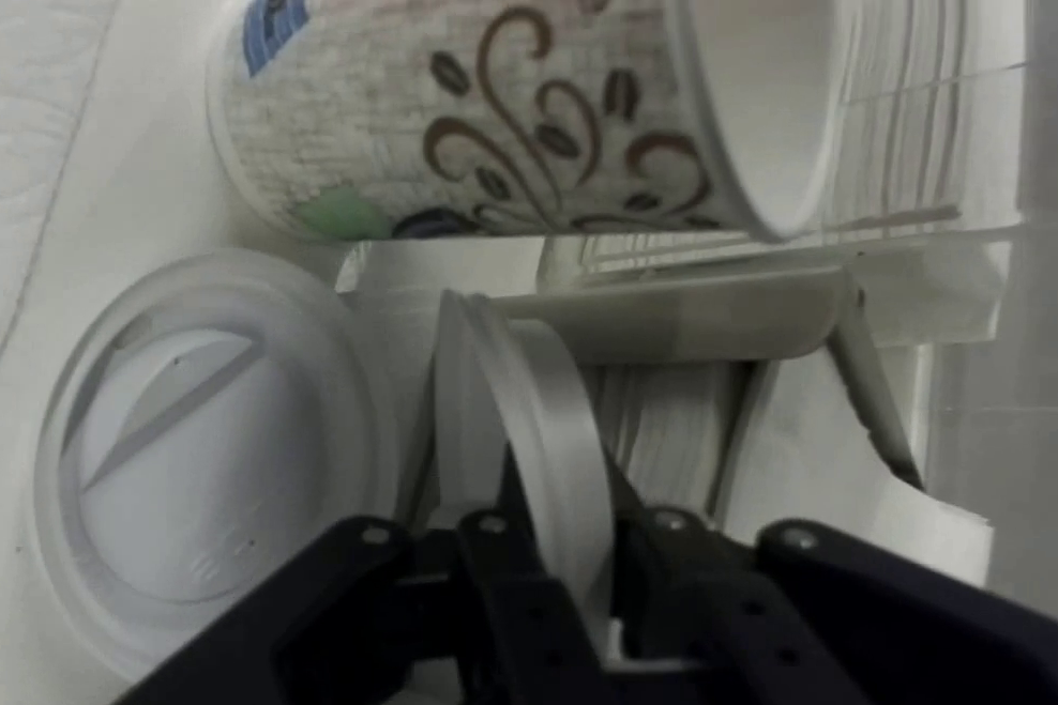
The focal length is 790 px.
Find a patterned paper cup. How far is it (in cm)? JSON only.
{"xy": [427, 118], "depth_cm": 12.9}
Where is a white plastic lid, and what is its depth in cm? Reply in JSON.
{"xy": [217, 441], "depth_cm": 17.4}
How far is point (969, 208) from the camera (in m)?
0.238
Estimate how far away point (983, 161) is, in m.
0.247
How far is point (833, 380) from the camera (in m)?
0.207
